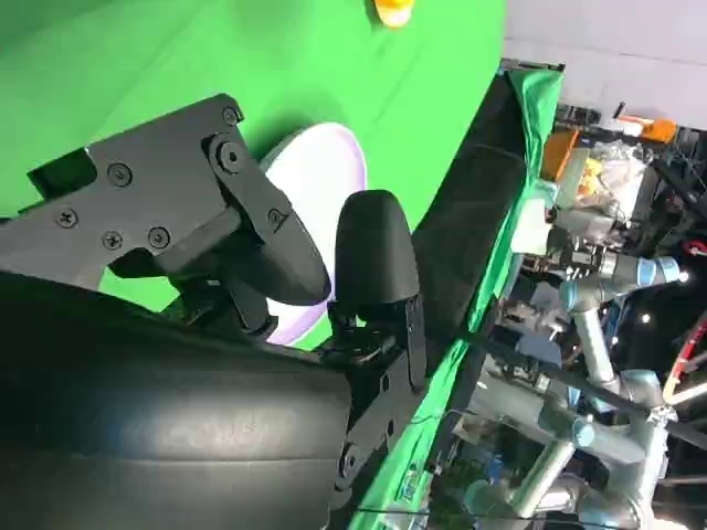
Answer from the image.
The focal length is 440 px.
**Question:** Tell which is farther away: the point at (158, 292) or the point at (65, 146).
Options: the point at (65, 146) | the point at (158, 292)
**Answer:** the point at (158, 292)

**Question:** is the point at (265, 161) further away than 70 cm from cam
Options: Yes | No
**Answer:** No

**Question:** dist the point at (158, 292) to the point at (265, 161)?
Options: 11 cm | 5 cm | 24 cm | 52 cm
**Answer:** 11 cm

